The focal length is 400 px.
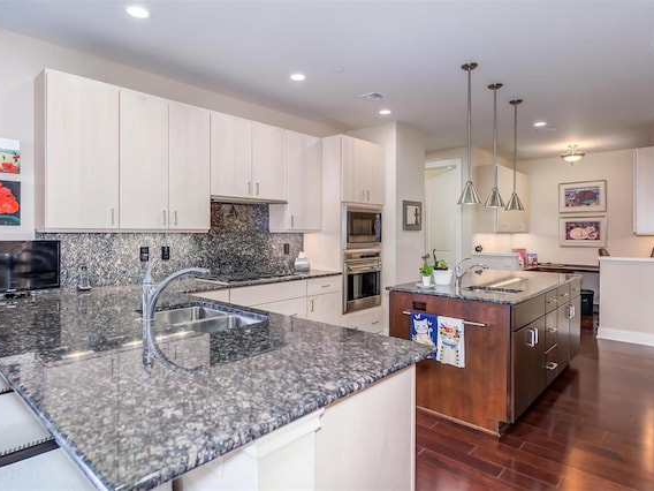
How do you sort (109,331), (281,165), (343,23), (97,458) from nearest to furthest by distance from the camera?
(97,458) → (109,331) → (343,23) → (281,165)

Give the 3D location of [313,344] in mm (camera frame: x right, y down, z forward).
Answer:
(-46, 330, 1349)

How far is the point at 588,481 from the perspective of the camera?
6.94 feet

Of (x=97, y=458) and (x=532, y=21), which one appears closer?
(x=97, y=458)

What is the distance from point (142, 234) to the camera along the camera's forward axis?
125 inches

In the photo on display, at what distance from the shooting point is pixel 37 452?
4.41ft

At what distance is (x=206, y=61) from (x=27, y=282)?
200 cm

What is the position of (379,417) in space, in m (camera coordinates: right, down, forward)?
(0.16, 0.52, 1.21)

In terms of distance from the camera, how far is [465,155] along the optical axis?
6168 mm

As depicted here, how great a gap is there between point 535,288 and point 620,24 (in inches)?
71.0

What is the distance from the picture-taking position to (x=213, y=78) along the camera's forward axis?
340 cm

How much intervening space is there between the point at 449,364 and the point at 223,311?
1633 mm

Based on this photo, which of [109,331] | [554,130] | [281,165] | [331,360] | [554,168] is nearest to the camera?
[331,360]

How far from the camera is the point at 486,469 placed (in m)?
2.23

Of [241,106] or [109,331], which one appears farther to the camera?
[241,106]

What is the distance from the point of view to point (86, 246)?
2.86 metres

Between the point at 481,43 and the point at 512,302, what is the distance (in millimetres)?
1764

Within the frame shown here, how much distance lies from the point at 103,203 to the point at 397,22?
7.36 feet

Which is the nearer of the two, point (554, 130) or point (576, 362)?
point (576, 362)

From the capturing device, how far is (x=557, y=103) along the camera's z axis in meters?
4.14

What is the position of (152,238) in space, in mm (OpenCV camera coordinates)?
(-1419, -61, 3233)

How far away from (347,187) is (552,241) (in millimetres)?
4659

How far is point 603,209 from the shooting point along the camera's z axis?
6.55m
